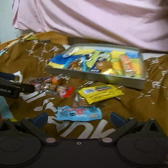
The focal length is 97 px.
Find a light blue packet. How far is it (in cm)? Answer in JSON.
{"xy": [79, 113], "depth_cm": 18.9}
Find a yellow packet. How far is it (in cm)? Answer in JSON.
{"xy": [100, 93], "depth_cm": 21.5}
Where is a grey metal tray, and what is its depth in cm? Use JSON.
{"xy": [90, 76], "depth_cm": 28.8}
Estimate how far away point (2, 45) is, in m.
0.446
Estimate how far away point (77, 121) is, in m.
0.181
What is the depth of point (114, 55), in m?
0.402
